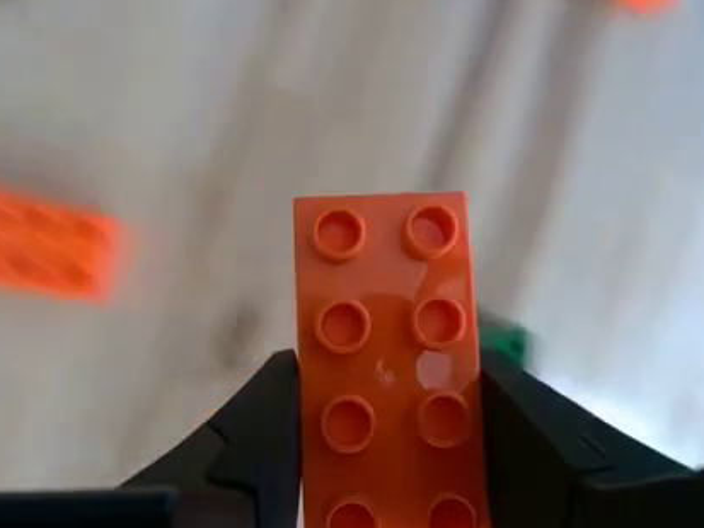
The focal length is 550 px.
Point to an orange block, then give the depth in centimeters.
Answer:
(380, 365), 9.3 centimeters

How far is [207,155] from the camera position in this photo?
22.3 centimetres

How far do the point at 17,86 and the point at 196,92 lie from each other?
63 mm

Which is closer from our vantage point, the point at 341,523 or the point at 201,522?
the point at 201,522

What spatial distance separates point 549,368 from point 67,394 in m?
0.26

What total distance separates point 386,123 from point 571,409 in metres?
0.20

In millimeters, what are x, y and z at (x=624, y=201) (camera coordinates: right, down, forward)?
(163, -37, 339)

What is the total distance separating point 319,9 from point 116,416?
0.19 meters

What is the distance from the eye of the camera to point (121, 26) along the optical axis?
0.666 feet

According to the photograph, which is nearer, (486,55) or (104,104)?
(104,104)

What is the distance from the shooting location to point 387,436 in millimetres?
90

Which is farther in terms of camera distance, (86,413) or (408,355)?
(86,413)

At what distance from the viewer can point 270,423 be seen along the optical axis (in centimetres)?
7.5

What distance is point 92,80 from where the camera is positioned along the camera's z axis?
200 mm

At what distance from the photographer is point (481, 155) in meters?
0.29

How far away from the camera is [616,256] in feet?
1.12

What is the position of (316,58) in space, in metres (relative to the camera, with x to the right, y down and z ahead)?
(-0.016, -0.088, 0.240)

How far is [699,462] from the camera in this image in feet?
1.35
